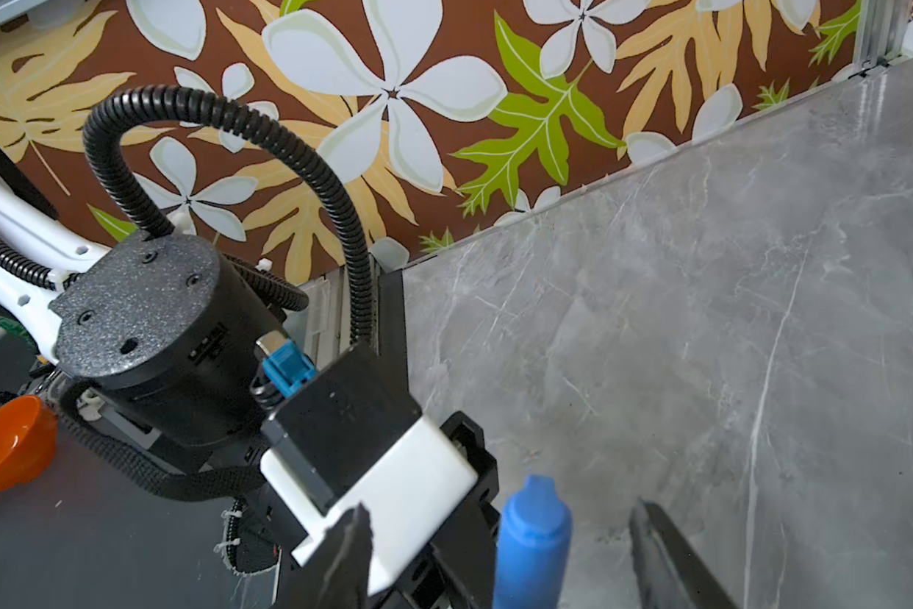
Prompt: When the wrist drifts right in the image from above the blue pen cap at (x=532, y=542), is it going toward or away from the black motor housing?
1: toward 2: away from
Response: 2

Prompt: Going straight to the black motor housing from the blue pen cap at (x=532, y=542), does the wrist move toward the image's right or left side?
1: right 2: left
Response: 2

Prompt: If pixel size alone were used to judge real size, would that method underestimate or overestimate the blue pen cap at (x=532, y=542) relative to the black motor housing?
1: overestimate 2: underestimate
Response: 1

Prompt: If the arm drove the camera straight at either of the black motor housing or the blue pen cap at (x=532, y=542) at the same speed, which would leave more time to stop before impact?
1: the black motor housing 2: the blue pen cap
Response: 1

